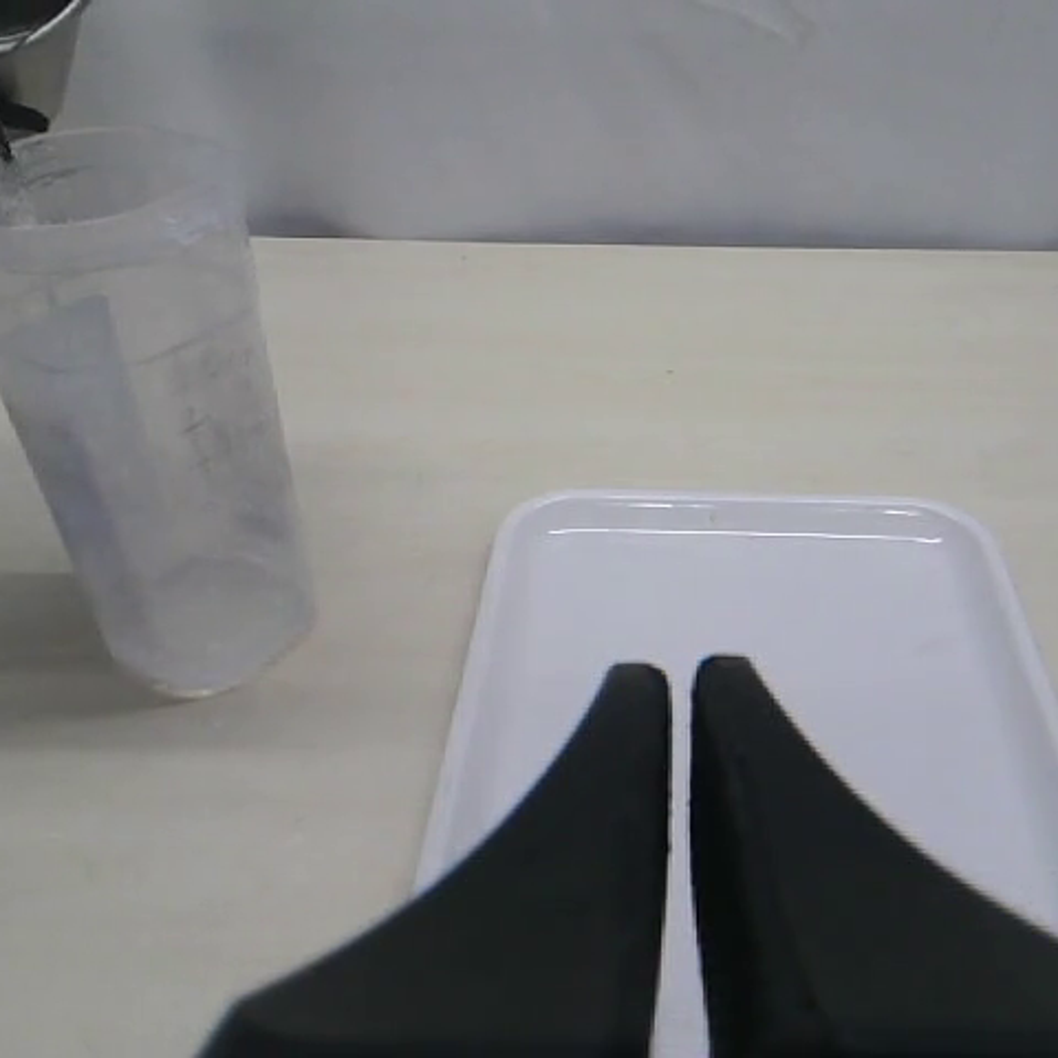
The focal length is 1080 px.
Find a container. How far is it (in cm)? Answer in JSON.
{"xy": [148, 417], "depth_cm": 30.7}
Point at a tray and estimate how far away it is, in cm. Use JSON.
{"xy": [821, 574], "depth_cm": 42.7}
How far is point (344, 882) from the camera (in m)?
0.32
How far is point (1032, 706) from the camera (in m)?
0.36
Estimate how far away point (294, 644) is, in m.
0.39
